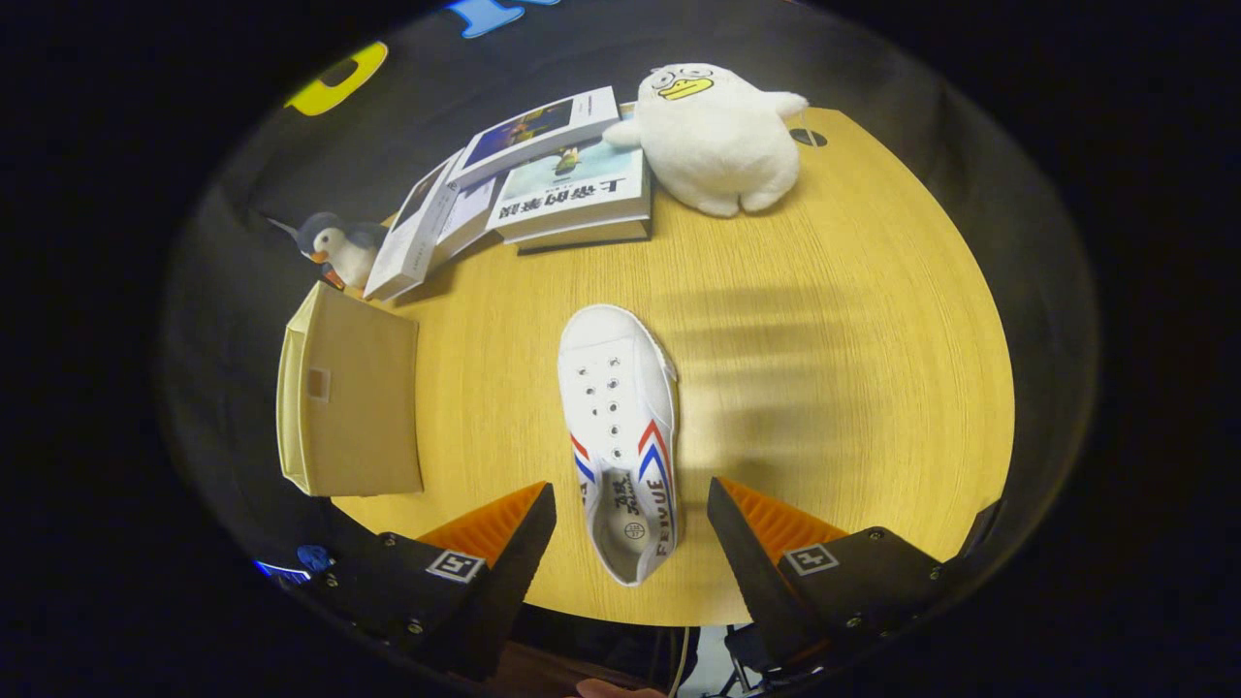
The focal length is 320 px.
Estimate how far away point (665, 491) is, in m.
0.20
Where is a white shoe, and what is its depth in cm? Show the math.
Location: (619, 427)
Opposite edges: (572, 453), (677, 435)
Span in the image = √((677 − 572)² + (453 − 435)²) = 107 px
Real span ≈ 7.8 cm
Distance from the camera = focal length × real span ÷ span in the image = 320 × 7.8 ÷ 107 = 23.3 cm
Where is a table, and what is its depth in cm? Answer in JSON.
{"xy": [834, 368], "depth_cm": 23.0}
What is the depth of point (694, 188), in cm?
25.4
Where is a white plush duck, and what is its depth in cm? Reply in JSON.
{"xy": [716, 136], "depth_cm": 18.8}
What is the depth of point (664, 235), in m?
0.30
